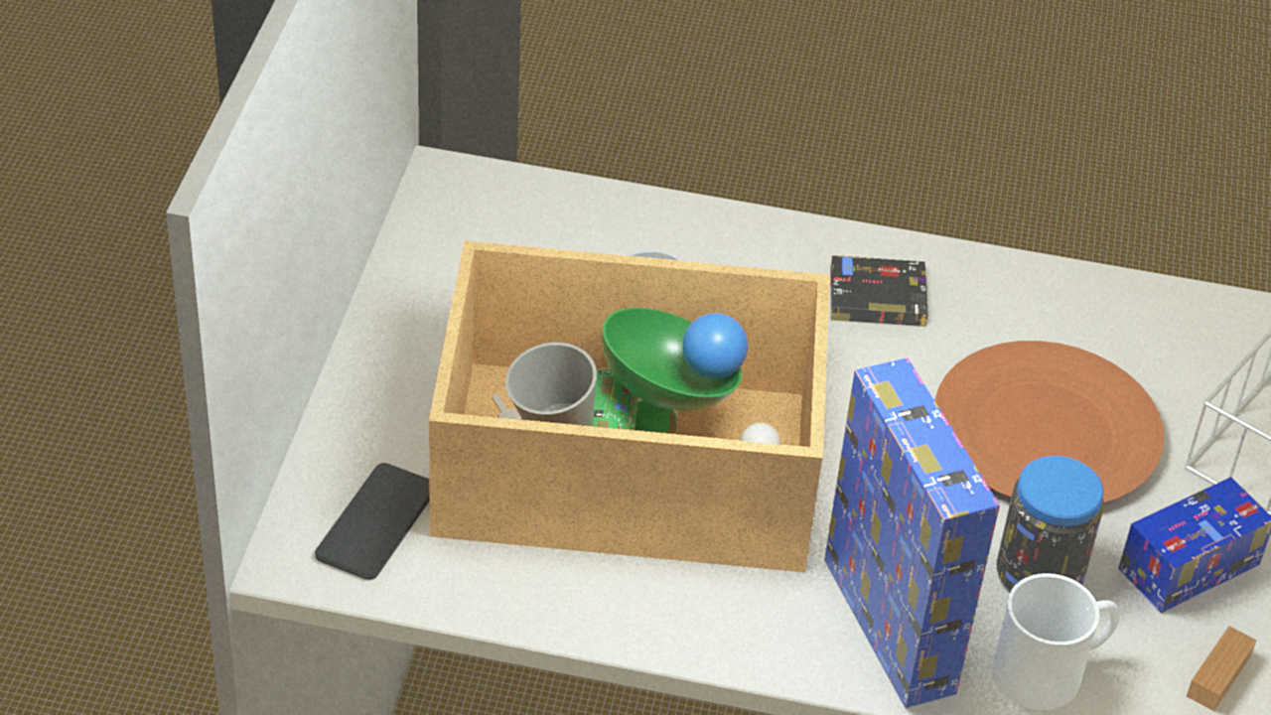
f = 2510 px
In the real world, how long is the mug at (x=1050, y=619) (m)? 0.13 metres.
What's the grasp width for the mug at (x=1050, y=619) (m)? 0.09 metres.
